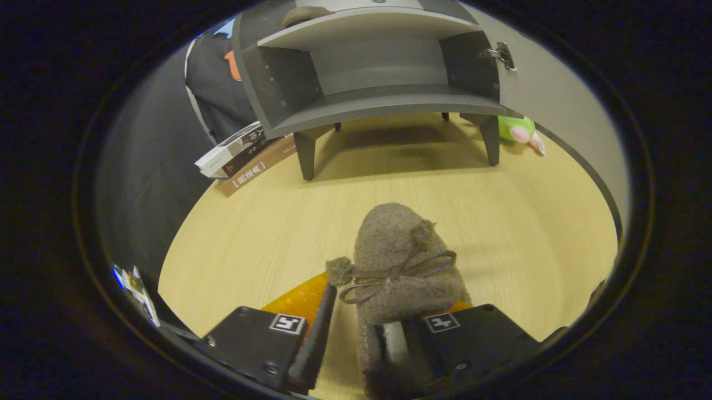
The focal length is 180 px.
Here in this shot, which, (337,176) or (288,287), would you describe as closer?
(288,287)

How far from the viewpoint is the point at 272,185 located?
349 mm

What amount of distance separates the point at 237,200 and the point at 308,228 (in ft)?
0.778

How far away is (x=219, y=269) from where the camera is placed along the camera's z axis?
0.190 metres

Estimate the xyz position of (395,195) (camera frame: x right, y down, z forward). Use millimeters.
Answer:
(49, -11, 255)

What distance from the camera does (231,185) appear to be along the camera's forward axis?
1.175 ft

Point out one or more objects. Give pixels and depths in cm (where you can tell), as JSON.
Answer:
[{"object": "fuzzy brown slipper", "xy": [397, 261]}, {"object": "grey shoe cabinet", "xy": [384, 102], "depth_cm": 22.0}, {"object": "green plush toy", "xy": [520, 130]}]

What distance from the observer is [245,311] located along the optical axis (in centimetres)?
6.2

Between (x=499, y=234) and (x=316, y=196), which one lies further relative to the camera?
(x=316, y=196)

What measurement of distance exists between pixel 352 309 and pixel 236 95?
865 millimetres

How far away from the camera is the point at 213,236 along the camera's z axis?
10.14 inches

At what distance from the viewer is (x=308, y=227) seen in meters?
0.236

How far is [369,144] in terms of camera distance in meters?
0.391

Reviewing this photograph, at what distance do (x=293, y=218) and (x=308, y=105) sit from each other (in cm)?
28.4

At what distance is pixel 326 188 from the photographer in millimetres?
298

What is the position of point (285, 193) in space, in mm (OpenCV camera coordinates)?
(-141, -20, 314)

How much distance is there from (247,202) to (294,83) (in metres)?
0.304
